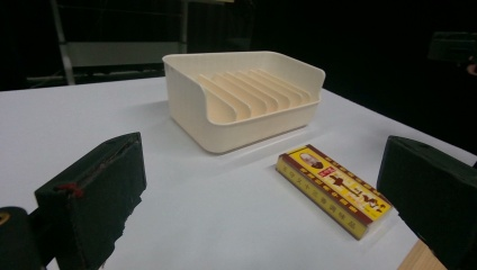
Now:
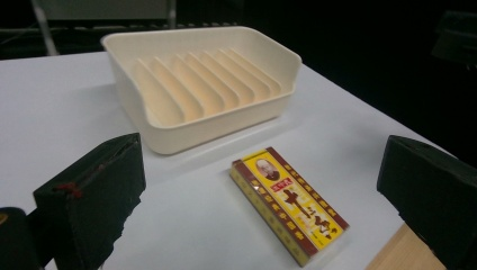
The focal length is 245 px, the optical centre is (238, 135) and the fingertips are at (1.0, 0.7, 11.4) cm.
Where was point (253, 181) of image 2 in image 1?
[301, 169]
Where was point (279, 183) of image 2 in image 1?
[324, 170]
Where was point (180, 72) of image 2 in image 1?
[223, 85]
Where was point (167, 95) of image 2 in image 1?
[218, 100]
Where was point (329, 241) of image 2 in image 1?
[380, 214]
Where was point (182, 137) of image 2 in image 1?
[233, 136]
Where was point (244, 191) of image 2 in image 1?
[292, 180]
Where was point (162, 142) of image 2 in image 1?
[217, 140]
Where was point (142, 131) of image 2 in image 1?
[196, 132]
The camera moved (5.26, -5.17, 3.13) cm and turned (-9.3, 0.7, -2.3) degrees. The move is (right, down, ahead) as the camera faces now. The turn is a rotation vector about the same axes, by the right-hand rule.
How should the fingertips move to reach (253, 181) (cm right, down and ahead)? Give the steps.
Match in image 1: (301, 169)
Lens distortion: small
With the camera's turn undone = (301, 169) rotated by (9.3, -0.7, 2.3) degrees = (297, 131)
Parallax in y = 131 - 181 = -50 px
Pixels from centre = 131 - 135 = -4 px
Depth = (focal length * move down - pixels from centre * move ahead) / parallax = (245 * (-5.17) - (-4) * 3.13) / (-50) = (-1266.65 - (-12.52)) / (-50) = -1254.13 / (-50) = 25.1 cm
Right of the camera = (x - centre x) * depth / focal length = (253 - 238) * 25.1 / 245 = 1.5 cm
Down from the camera = (y - centre y) * depth / focal length = (181 - 135) * 25.1 / 245 = 4.7 cm
Offset = (right, down, depth) - fingertips = (1.5, 4.7, 25.1) - (1.0, 0.7, 11.4) = (0.5, 4.0, 13.7) cm
If I closed now, would that point be between the fingertips? no
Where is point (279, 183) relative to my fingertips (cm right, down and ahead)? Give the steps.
Match in image 1: (324, 170)
Lens distortion: small
With the camera's turn undone = (324, 170) rotated by (9.3, -0.7, 2.3) degrees = (319, 133)
Parallax in y = 133 - 183 = -50 px
Pixels from centre = 133 - 135 = -2 px
Depth = (focal length * move down - pixels from centre * move ahead) / parallax = (245 * (-5.17) - (-2) * 3.13) / (-50) = (-1266.65 - (-6.26)) / (-50) = -1260.39 / (-50) = 25.2 cm
Right of the camera = (x - centre x) * depth / focal length = (279 - 238) * 25.2 / 245 = 4.2 cm
Down from the camera = (y - centre y) * depth / focal length = (183 - 135) * 25.2 / 245 = 4.9 cm
Offset = (right, down, depth) - fingertips = (4.2, 4.9, 25.2) - (1.0, 0.7, 11.4) = (3.2, 4.2, 13.8) cm
If I closed now, would that point be between the fingertips? no
